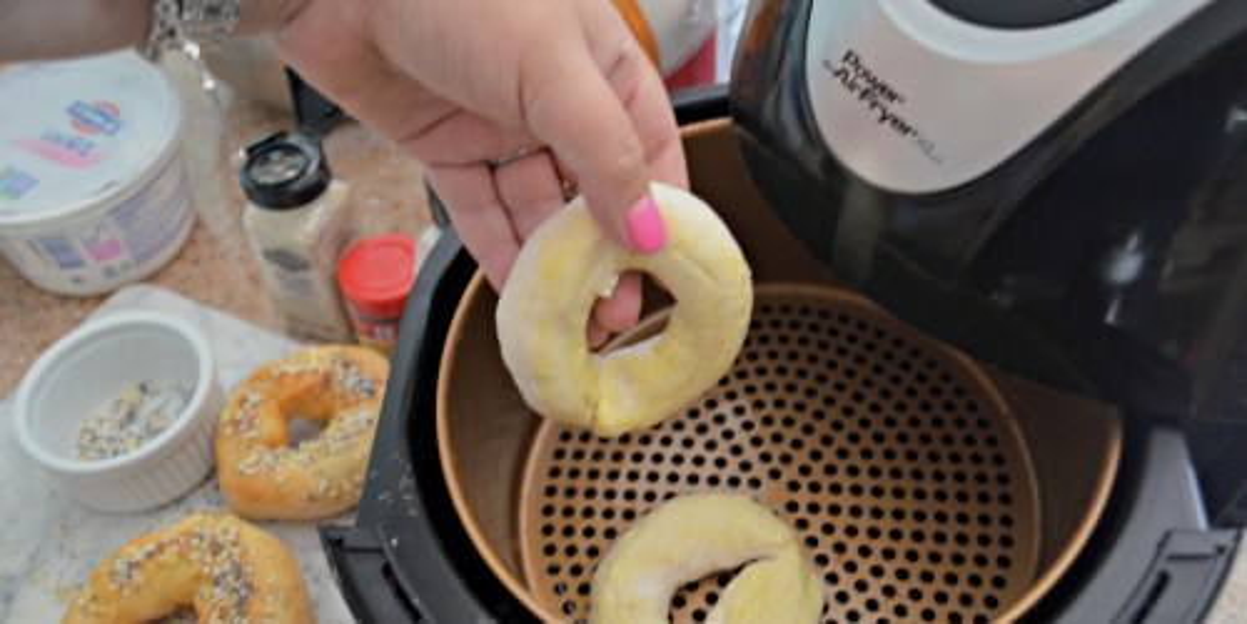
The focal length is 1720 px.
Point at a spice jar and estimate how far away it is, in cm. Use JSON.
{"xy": [298, 233], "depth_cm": 78.1}
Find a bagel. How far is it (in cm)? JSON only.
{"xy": [647, 363], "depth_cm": 65.1}
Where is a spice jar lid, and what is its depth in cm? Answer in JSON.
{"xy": [285, 170], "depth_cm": 77.0}
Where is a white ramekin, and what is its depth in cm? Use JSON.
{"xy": [98, 385], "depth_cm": 80.7}
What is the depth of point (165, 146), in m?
0.828
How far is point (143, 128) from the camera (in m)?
0.844
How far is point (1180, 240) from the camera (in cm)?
54.5
